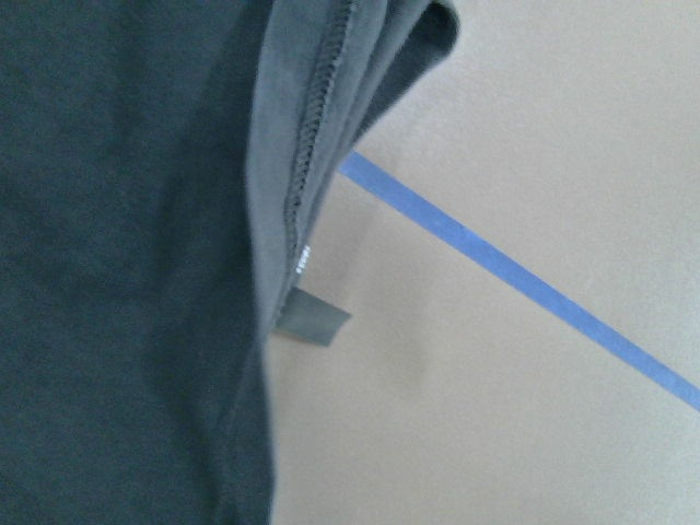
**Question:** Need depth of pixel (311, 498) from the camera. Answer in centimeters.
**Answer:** about 17.9 cm

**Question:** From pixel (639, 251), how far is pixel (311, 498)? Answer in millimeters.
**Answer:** about 190 mm

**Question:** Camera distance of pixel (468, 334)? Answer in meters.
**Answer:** about 0.206 m

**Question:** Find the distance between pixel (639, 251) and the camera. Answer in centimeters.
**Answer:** about 24.6 cm

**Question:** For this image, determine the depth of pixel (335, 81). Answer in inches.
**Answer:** about 6.0 in

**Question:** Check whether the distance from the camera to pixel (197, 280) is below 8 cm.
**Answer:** no

